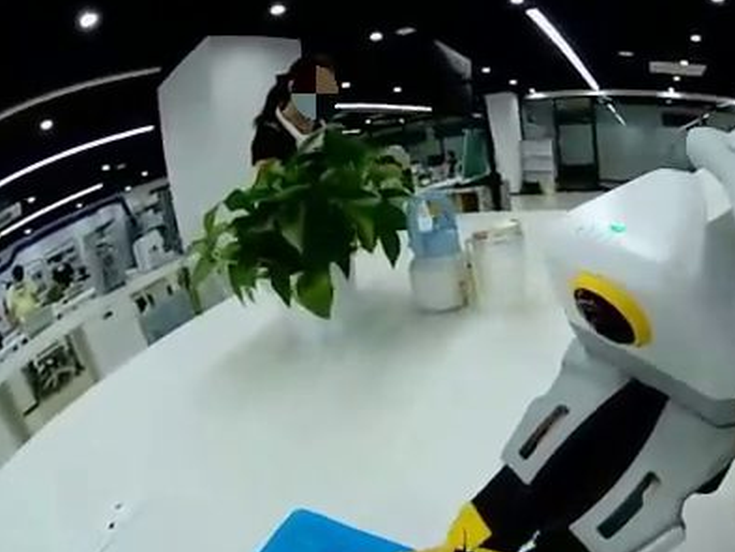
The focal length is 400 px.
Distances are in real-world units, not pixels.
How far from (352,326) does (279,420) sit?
265mm

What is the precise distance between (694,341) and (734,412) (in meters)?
0.032

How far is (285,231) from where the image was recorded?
521 mm

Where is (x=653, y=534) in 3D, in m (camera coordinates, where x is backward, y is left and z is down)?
(-0.077, -0.084, 0.077)

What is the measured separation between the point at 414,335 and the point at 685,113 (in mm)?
6085

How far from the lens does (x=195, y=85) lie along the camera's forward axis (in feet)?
8.640

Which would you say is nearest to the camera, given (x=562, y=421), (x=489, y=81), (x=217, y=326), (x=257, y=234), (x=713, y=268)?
(x=713, y=268)

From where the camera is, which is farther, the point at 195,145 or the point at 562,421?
the point at 195,145

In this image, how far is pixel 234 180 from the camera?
2844 mm

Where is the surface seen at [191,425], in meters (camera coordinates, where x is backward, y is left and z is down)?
(-0.502, 0.265, 0.195)

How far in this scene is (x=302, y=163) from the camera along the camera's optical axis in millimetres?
603

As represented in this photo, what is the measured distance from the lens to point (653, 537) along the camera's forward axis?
0.076 metres

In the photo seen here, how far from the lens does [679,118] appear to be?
4.086 metres

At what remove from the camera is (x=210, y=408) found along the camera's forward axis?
21.13 inches

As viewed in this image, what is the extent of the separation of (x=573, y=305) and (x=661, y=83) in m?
6.408

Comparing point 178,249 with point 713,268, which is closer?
point 713,268

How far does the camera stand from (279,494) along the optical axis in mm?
340

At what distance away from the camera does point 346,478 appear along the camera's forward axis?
0.343m

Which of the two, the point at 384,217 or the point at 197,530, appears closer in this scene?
the point at 197,530

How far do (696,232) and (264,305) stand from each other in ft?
3.080

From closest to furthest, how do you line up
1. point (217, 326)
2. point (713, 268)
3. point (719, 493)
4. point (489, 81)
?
point (713, 268) < point (719, 493) < point (217, 326) < point (489, 81)

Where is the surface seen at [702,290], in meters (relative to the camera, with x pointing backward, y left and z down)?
(-0.069, -0.078, 0.000)

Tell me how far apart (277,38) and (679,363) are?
3.614m
